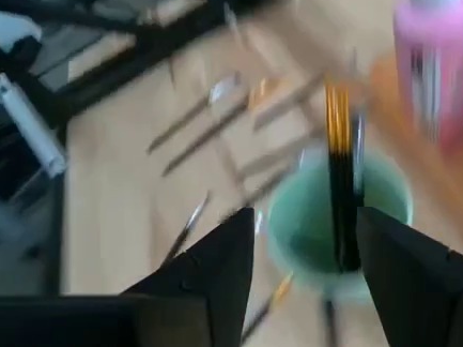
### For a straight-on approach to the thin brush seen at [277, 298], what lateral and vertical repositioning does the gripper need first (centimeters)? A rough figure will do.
1 cm to the left, then 15 cm down

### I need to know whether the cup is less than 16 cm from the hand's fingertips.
Yep

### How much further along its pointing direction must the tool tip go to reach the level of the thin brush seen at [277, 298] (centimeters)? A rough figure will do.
13 cm

